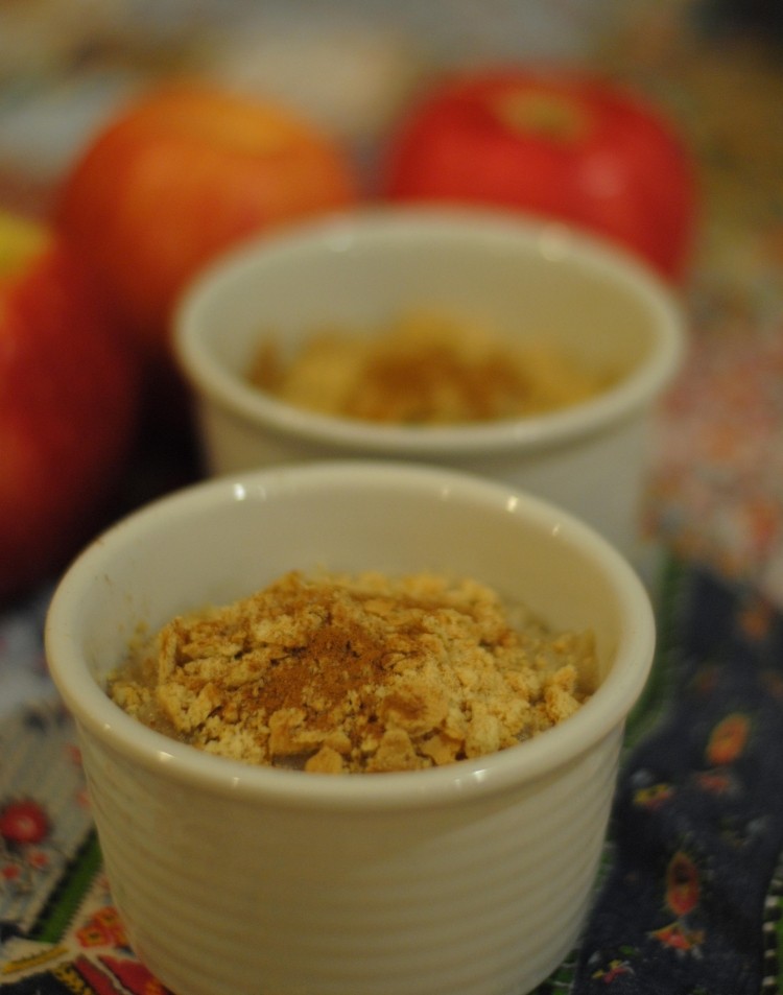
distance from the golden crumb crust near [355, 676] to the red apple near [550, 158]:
181 mm
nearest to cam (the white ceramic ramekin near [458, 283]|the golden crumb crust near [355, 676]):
the golden crumb crust
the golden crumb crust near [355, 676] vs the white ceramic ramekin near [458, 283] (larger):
the white ceramic ramekin
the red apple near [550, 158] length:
72 mm
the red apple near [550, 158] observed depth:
395 mm
